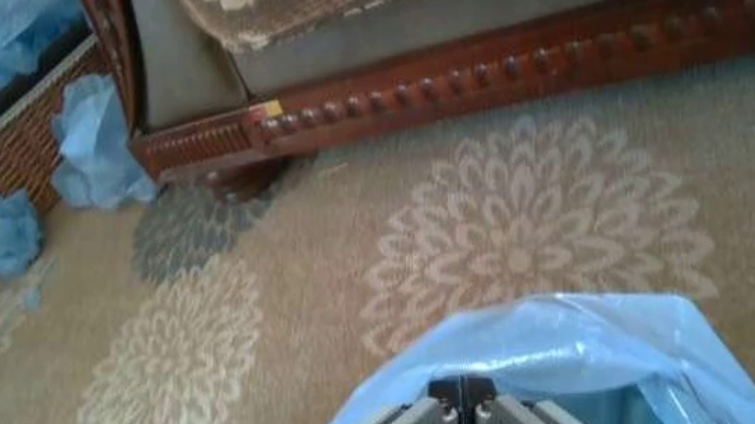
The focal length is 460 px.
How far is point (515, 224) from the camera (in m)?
0.633
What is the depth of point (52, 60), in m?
1.084
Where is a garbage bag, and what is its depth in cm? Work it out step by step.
Position in the image: (99, 174)
Edges: (65, 90), (112, 207)
Size in pixels = √((112 - 65)² + (207 - 90)²) = 126 px
True size ≈ 27.7 cm
Depth = focal length · true size / size in pixels = 460 · 27.7 / 126 = 101.1 cm
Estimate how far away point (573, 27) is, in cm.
56.6
